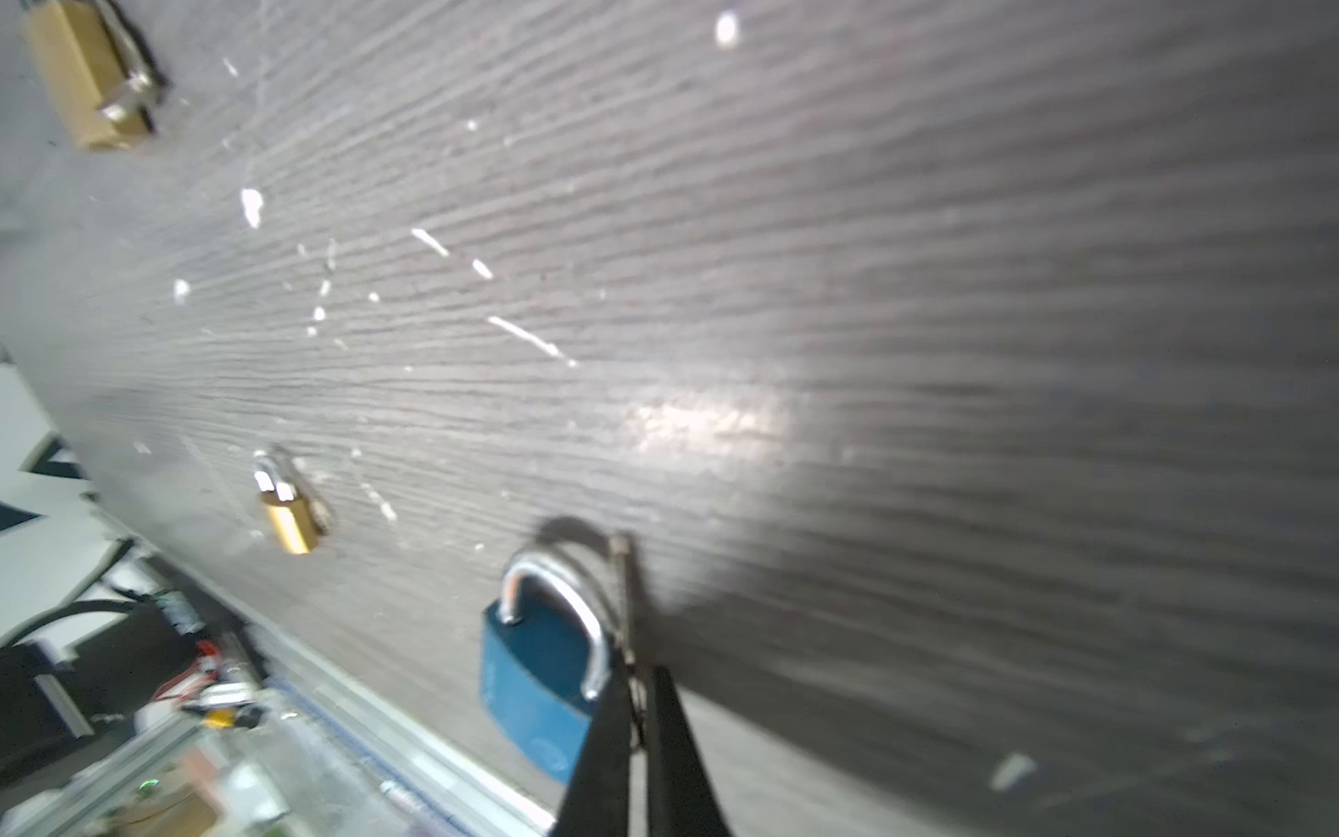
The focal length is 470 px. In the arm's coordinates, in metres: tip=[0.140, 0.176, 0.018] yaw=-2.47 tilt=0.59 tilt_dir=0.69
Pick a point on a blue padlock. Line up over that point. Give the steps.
Blue padlock: at (539, 674)
Spot straight below the gripper: (657, 657)
Offset right in the picture ≈ -0.022 m
Offset up in the picture ≈ -0.005 m
Picture right, in the arm's axes = (cos(yaw), sin(yaw)) = (cos(-2.47), sin(-2.47)) = (-0.783, -0.622)
Picture up, in the arm's axes = (-sin(yaw), cos(yaw)) = (0.622, -0.783)
Move = offset right × picture right + offset up × picture up = -0.022 × (-0.783, -0.622) + (-0.005) × (0.622, -0.783) = (0.014, 0.018) m
Target = tip + move = (0.140, 0.176) + (0.014, 0.018) = (0.154, 0.194) m
Distance to move = √(0.014² + 0.018²) = 0.023 m
Lined up already (within 0.02 m)? 0.023 ≥ 0.02, so no
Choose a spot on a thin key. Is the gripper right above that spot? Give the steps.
Thin key: at (625, 579)
Spot straight below the gripper: (657, 657)
Offset right in the picture ≈ -0.008 m
Offset up in the picture ≈ 0.018 m
Picture right, in the arm's axes = (cos(yaw), sin(yaw)) = (cos(-2.47), sin(-2.47)) = (-0.783, -0.622)
Picture up, in the arm's axes = (-sin(yaw), cos(yaw)) = (0.622, -0.783)
Move = offset right × picture right + offset up × picture up = -0.008 × (-0.783, -0.622) + 0.018 × (0.622, -0.783) = (0.017, -0.009) m
Target = tip + move = (0.140, 0.176) + (0.017, -0.009) = (0.157, 0.167) m
Distance to move = √(0.017² + (-0.009)²) = 0.019 m
Lined up (within 0.02 m)? 0.019 < 0.02, so yes
